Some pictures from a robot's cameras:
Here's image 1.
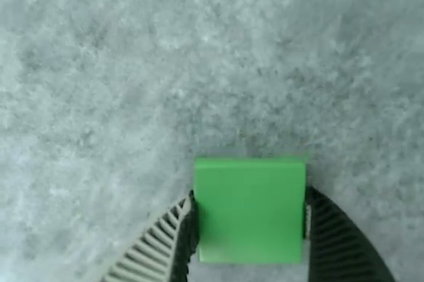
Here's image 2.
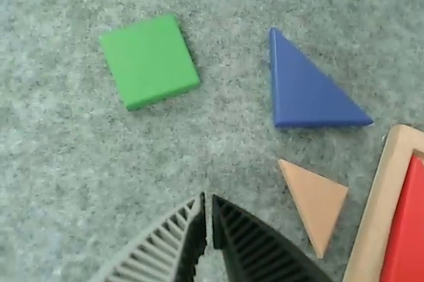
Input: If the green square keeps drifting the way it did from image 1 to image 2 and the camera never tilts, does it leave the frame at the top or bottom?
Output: Top.
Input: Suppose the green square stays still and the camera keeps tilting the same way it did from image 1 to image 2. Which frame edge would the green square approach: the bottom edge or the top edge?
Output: The top edge.
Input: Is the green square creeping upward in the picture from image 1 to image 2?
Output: Yes.
